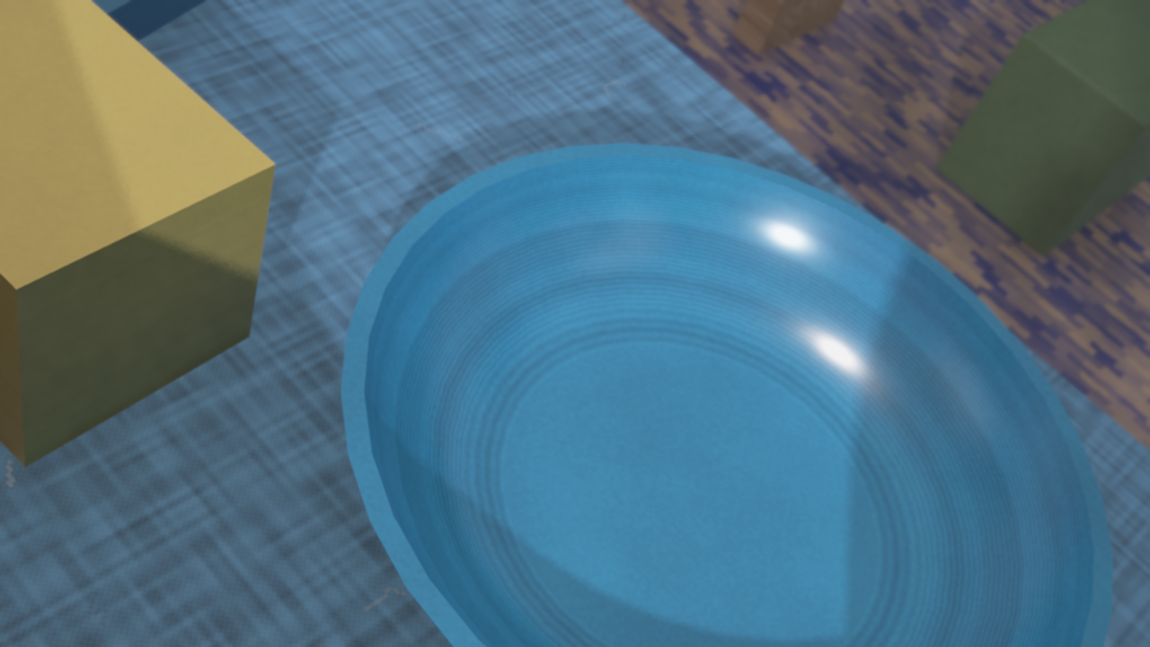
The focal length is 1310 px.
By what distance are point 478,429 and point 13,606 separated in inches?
2.62

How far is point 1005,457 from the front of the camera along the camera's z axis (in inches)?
8.10

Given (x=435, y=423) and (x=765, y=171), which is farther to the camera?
(x=765, y=171)

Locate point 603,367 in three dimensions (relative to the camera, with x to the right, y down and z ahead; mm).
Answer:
(5, 7, 211)

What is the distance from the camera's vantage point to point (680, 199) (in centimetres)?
22.1

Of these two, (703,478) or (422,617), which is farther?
(703,478)

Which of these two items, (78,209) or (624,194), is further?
(624,194)

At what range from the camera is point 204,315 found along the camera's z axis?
0.186m

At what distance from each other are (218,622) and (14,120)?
0.227 ft

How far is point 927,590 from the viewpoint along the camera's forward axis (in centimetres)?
19.7

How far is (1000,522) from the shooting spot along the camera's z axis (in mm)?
201

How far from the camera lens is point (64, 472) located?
0.177 metres

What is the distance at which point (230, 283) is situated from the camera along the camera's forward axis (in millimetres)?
186

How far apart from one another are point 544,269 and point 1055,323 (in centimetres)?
167.0

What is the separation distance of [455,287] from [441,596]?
59 mm

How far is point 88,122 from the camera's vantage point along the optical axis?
0.170 m

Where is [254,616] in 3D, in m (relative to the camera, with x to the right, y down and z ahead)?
(-0.042, 0.038, 0.171)
